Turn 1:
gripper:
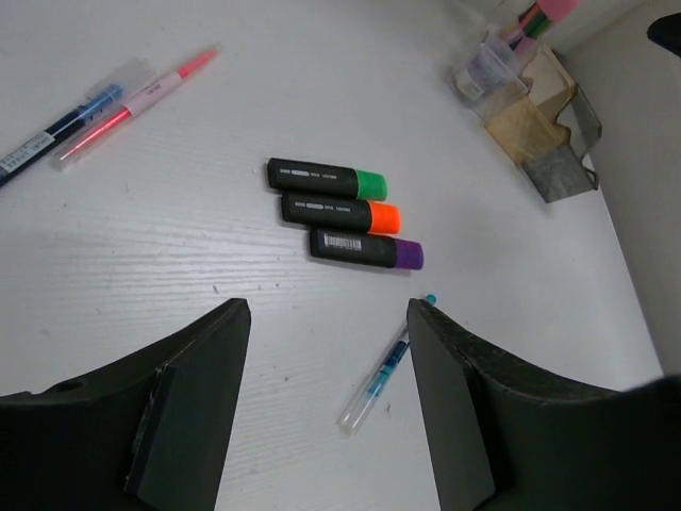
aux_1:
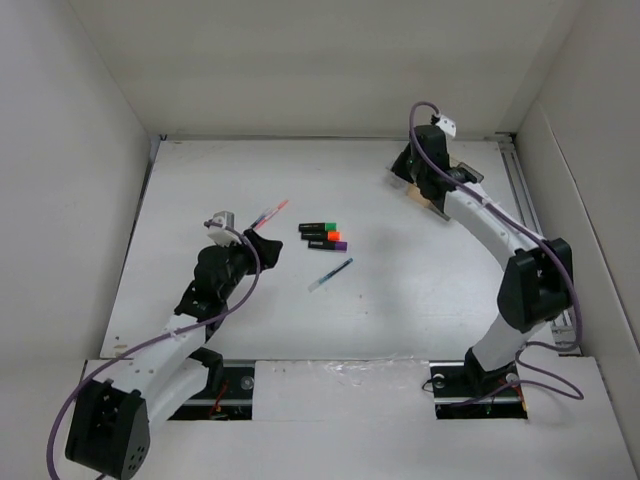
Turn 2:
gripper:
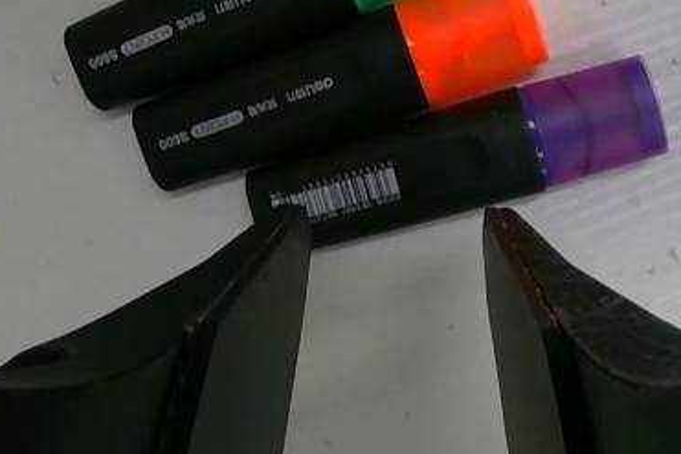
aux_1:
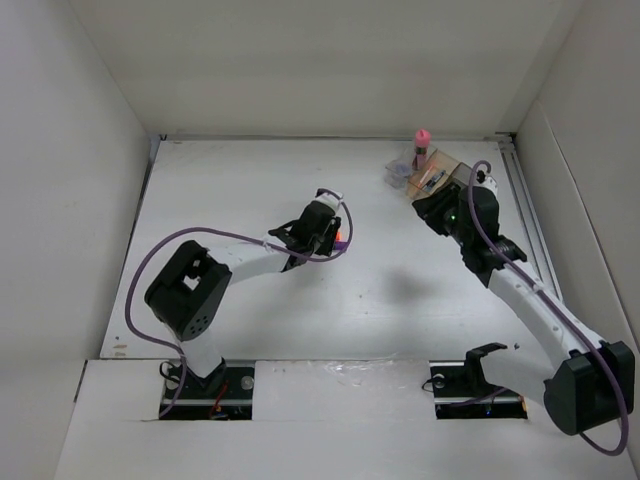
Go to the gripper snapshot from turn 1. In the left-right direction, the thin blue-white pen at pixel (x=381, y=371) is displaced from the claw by 0.03 metres right.
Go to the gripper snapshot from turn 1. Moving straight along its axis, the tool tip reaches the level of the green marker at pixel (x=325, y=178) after 0.17 metres.
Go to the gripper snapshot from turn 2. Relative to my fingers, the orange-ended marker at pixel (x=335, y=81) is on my left.
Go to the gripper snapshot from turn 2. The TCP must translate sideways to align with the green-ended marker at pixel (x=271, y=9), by 0.03 metres left.
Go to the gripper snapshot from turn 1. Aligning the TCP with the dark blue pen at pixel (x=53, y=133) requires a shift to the left.
